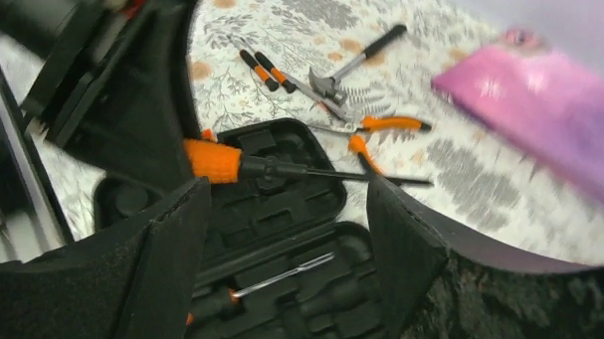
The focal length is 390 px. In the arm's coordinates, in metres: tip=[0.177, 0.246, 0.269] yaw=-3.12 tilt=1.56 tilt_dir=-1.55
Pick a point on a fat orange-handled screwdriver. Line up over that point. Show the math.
Fat orange-handled screwdriver: at (220, 162)
Spot straight below the gripper: (279, 334)
Offset right in the picture ≈ -0.039 m
Offset up in the picture ≈ 0.056 m
Picture right, in the arm's axes = (cos(yaw), sin(yaw)) = (cos(-3.12), sin(-3.12)) = (-1.000, -0.022)
Picture up, in the arm's axes = (-sin(yaw), cos(yaw)) = (0.022, -1.000)
Move = offset right * picture right + offset up * picture up = -0.039 * (-1.000, -0.022) + 0.056 * (0.022, -1.000) = (0.040, -0.055) m
Target = tip + move = (0.177, 0.246) + (0.040, -0.055) = (0.217, 0.191) m
Distance to move = sqrt(0.040^2 + (-0.055)^2) = 0.068 m
Lined up already (within 0.02 m)? 0.068 >= 0.02, so no
